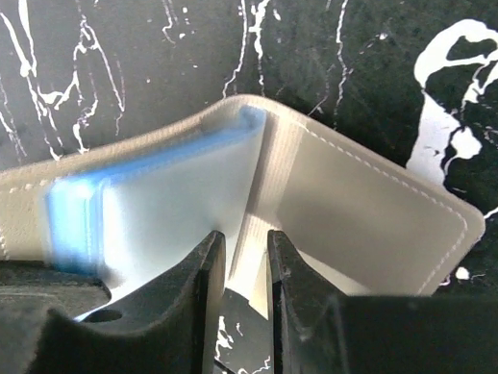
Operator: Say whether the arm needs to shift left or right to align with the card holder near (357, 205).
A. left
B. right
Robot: B
